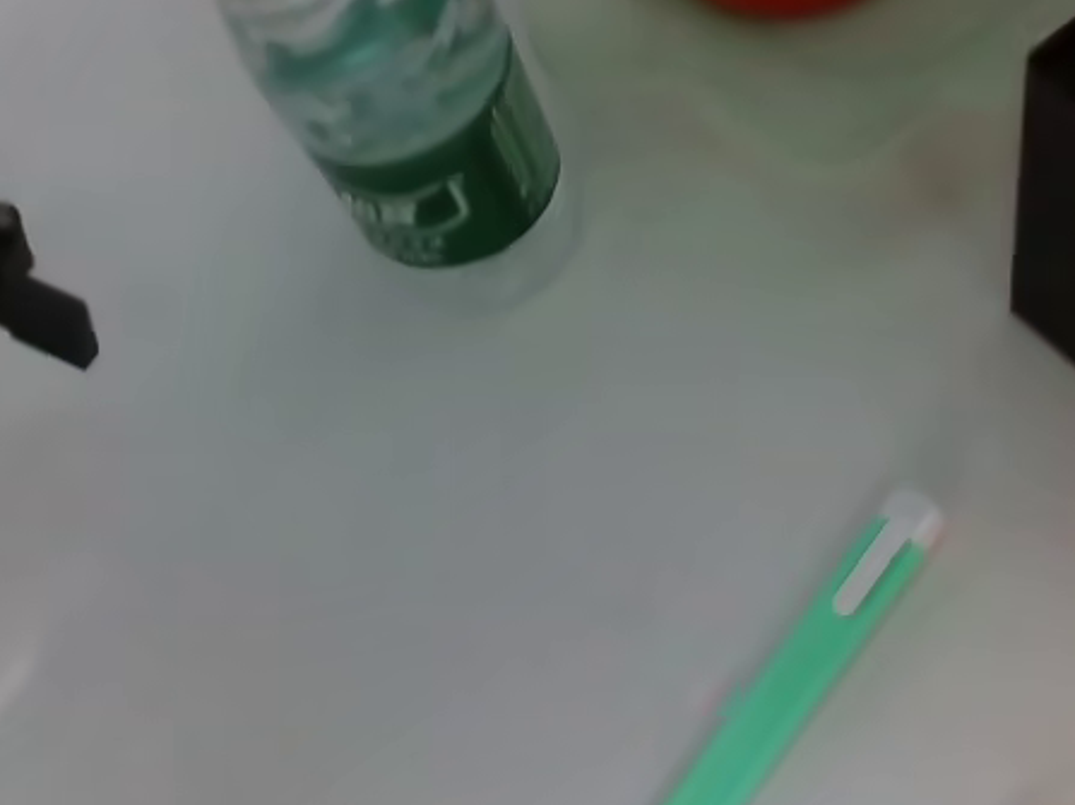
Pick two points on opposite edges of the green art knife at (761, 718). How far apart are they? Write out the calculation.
True size ≈ 1.7 cm
Endpoints: (734, 699), (793, 741)
Size in pixels = sqrt((793 - 734)^2 + (741 - 699)^2) = 72 px
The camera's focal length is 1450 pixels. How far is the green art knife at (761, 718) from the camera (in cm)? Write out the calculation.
Distance = focal length * true size / size in pixels = 1450 * 1.7 / 72 = 34.2 cm
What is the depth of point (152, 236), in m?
0.445
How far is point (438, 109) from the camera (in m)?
0.332
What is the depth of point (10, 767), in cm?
38.0
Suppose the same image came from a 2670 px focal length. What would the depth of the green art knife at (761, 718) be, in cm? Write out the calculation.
Distance = focal length * true size / size in pixels = 2670 * 1.7 / 72 = 63.0 cm
